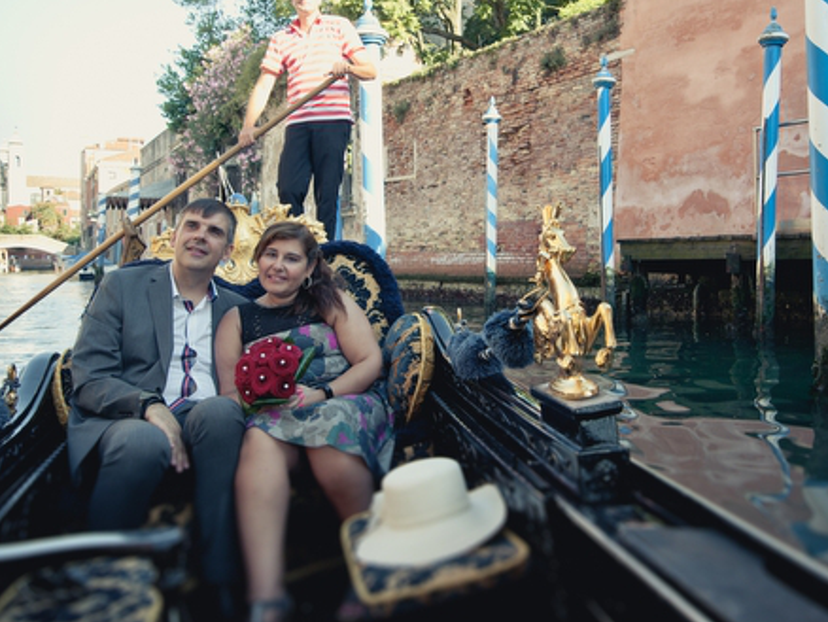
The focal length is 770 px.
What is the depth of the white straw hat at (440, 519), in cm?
106.7
